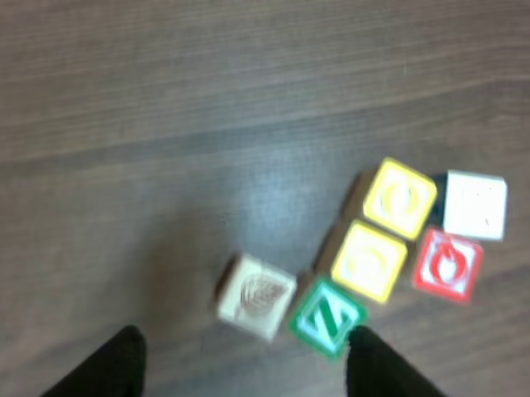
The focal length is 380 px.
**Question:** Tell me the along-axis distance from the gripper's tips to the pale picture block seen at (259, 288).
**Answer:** 7.5 centimetres

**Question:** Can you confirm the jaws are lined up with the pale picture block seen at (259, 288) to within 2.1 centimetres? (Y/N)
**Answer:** N

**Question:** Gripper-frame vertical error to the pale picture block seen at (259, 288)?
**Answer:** 3.9 centimetres down

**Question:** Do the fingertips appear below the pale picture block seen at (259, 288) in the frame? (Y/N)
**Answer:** Y

